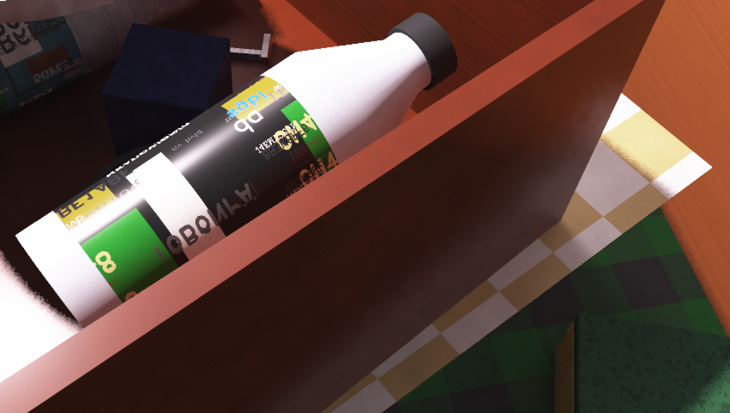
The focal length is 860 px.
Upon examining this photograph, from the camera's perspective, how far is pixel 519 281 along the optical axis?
0.455 m

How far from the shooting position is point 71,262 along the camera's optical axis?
0.944 ft

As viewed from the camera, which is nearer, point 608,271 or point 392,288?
point 392,288

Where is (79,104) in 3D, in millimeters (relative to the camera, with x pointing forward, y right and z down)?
(496, -165, -59)

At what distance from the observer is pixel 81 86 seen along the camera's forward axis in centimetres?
50.4

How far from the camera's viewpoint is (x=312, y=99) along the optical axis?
319 mm

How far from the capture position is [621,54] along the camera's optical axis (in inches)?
14.18

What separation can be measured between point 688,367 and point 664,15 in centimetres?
68.1

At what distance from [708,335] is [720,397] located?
31mm

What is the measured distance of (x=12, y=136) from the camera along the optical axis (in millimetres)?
479

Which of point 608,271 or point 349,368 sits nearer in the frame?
point 349,368

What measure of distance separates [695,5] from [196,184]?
2.513 feet

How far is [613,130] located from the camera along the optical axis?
20.64 inches

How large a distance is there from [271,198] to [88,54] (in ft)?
0.720

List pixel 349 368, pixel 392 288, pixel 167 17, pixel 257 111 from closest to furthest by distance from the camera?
pixel 257 111, pixel 392 288, pixel 349 368, pixel 167 17

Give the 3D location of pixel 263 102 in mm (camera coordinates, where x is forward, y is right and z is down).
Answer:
(318, -37, -38)

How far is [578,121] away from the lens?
381 mm

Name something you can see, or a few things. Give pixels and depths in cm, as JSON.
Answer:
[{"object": "block", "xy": [163, 83], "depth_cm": 44.0}, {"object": "bottle", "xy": [232, 165], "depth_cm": 30.6}]
